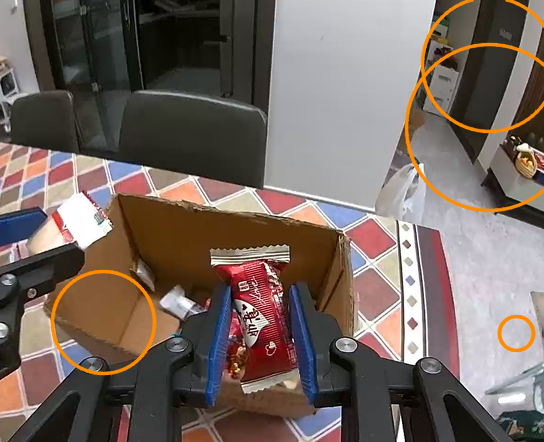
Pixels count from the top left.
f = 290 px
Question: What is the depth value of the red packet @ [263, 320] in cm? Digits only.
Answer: 10.4

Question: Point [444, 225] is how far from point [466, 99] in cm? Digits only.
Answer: 191.6

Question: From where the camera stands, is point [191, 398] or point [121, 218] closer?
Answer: point [191, 398]

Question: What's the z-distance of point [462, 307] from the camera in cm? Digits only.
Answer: 114.4

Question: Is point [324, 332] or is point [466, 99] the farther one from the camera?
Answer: point [466, 99]

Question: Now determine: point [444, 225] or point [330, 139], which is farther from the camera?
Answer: point [444, 225]

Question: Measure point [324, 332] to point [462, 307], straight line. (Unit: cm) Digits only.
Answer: 146.6

